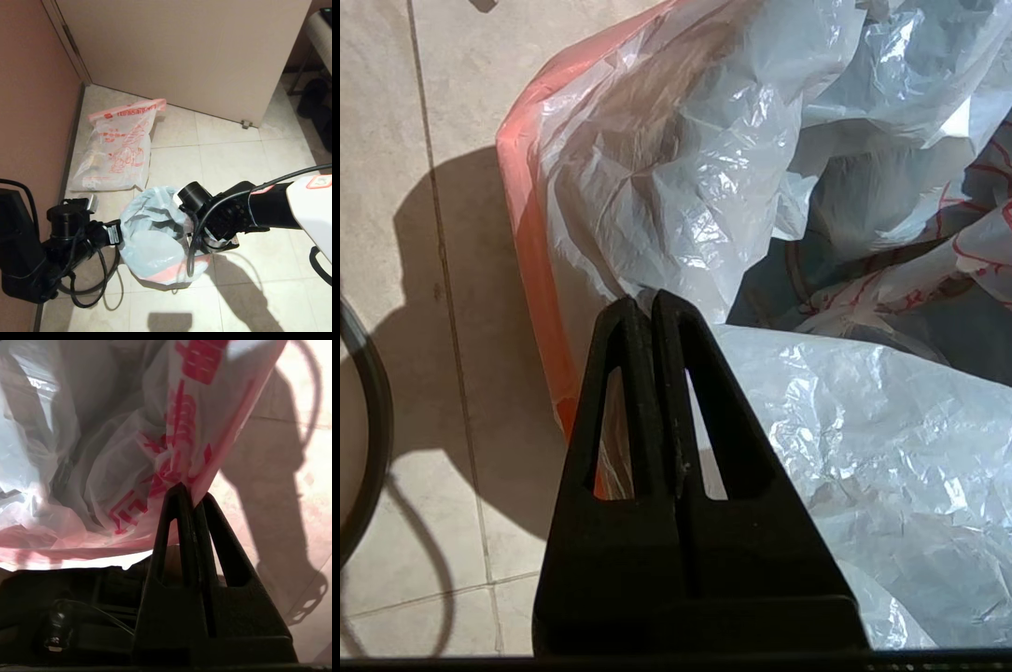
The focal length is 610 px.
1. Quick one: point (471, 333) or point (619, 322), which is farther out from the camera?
Point (471, 333).
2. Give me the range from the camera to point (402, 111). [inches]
14.0 inches.
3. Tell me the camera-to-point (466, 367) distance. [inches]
14.6 inches.
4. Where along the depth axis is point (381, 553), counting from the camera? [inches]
13.7 inches.
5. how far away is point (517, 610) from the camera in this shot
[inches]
14.8 inches.
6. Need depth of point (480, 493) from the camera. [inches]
14.7 inches.
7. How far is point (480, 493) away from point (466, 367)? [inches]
3.1 inches.
